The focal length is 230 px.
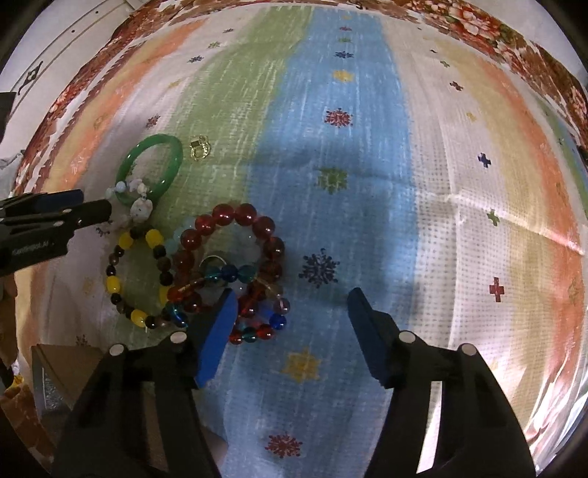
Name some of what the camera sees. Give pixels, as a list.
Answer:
- mixed blue-and-red strand (257,324)
- dark red bracelet (235,235)
- yellow-and-black bracelet (136,272)

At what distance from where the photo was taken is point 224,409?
10.7 cm

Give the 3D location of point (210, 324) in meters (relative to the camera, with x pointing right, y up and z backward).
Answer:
(-0.033, -0.034, -0.081)

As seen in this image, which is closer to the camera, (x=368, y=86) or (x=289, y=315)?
(x=289, y=315)

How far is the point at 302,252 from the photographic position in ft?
0.44

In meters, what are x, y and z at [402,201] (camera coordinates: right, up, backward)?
(0.072, 0.024, -0.136)

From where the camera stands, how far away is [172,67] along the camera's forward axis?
21.3 cm

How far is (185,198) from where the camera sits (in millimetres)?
151

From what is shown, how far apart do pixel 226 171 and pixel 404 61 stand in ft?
0.82

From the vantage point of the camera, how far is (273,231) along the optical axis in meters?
0.13

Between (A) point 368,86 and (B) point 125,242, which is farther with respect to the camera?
(A) point 368,86

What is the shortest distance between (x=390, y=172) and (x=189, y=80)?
240 millimetres

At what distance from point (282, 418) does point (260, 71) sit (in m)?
0.29

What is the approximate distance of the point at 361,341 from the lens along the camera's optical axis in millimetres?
91

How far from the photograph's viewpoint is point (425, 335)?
11.1 cm

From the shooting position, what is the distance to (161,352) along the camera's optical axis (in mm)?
64

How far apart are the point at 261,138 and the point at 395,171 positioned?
0.10m

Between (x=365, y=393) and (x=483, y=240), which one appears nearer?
(x=365, y=393)
